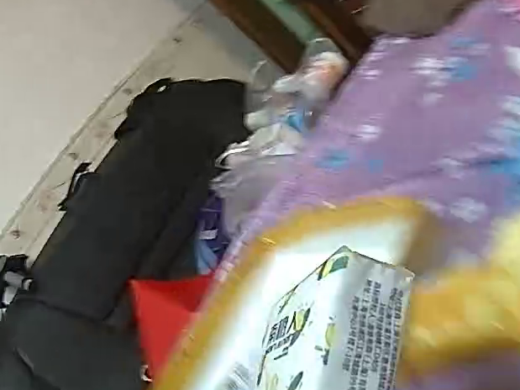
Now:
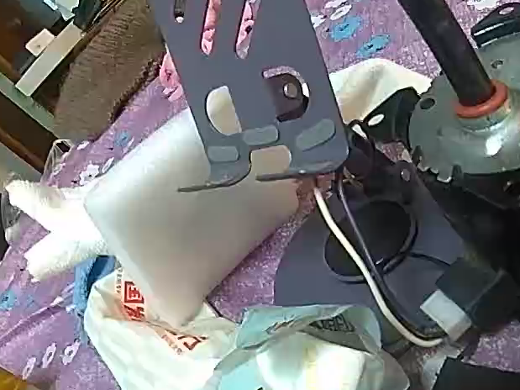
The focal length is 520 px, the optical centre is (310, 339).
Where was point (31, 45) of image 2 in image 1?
out of view
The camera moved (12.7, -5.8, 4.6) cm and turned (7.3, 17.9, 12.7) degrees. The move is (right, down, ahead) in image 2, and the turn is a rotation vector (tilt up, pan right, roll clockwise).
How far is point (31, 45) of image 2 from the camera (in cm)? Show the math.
Same point in image 1: out of view, so can't triangulate
Depth by eye ≈ 104.5 cm
